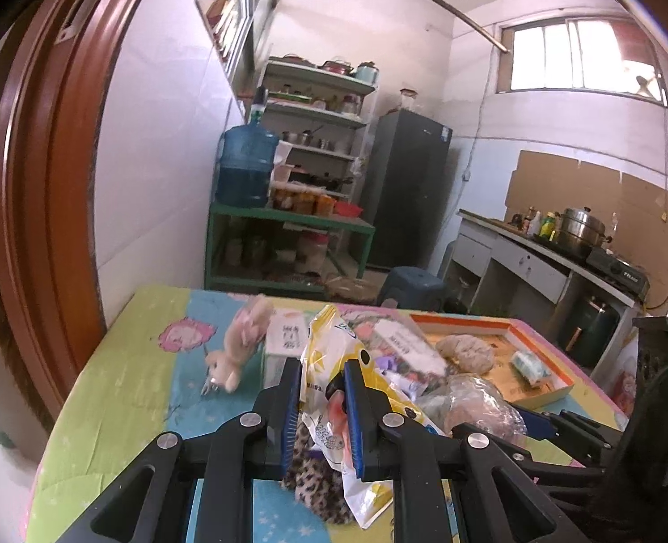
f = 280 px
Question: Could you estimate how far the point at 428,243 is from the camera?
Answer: The depth is 8.6 feet.

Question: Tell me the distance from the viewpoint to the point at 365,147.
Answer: Estimated at 8.3 feet.

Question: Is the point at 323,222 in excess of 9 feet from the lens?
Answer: no

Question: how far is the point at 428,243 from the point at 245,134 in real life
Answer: Roughly 6.7 feet in a straight line.

